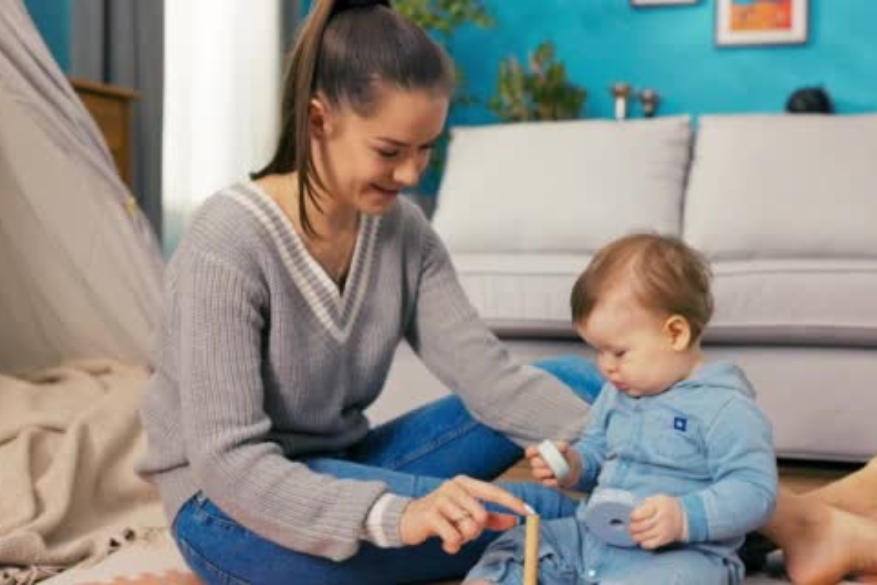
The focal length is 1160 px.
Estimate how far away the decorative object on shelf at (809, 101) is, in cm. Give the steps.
Endpoints: (785, 103), (833, 104)
Real size: about 17.0 cm
Size in pixels = sqrt((833 - 785)^2 + (104 - 103)^2) = 48 px
Depth = focal length * real size / size in pixels = 1160 * 17.0 / 48 = 410.8 cm
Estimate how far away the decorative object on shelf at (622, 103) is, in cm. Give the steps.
Endpoints: (621, 82), (621, 120)
Real size: about 14.4 cm
Size in pixels = 120 - 82 = 38 px
Depth = focal length * real size / size in pixels = 1160 * 14.4 / 38 = 439.6 cm
